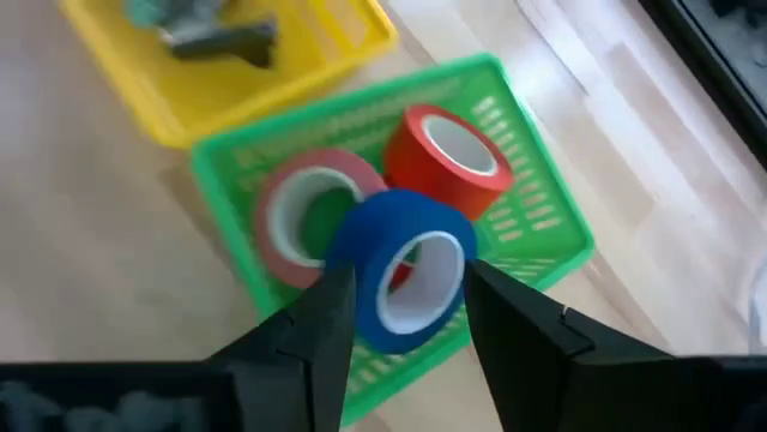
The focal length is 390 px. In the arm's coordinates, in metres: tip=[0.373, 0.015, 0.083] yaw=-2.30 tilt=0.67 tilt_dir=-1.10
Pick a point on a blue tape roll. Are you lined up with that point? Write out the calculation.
Blue tape roll: pixel (378, 234)
Going straight down, the gripper lands at: (396, 285)
Gap right in the image ≈ -0.006 m
Gap up in the image ≈ 0.016 m
Image right, in the arm's axes = (cos(yaw), sin(yaw)) = (cos(-2.30), sin(-2.30)) = (-0.666, -0.746)
Image up, in the arm's axes = (-sin(yaw), cos(yaw)) = (0.746, -0.666)
Move = gap right × image right + gap up × image up = -0.006 × (-0.666, -0.746) + 0.016 × (0.746, -0.666) = (0.016, -0.006) m
New position = tip + move = (0.373, 0.015) + (0.016, -0.006) = (0.389, 0.009) m
Length of the move = √(0.016² + (-0.006)²) = 0.017 m
Lined up (within 0.02 m)? 0.017 < 0.02, so yes
